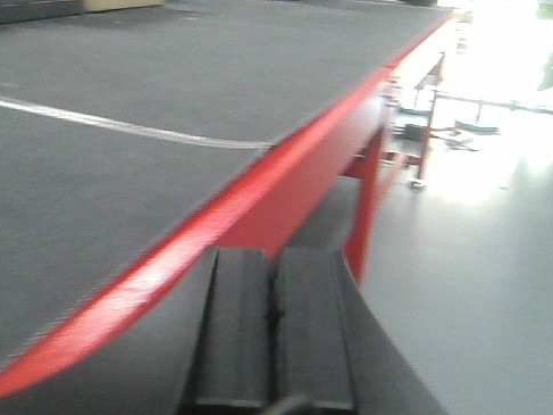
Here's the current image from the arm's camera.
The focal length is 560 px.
farther from lens, the point at (252, 193) or the point at (489, 235) = the point at (489, 235)
the point at (268, 240) z-depth = 0.56 metres
the point at (337, 17) observed depth = 1.91 metres
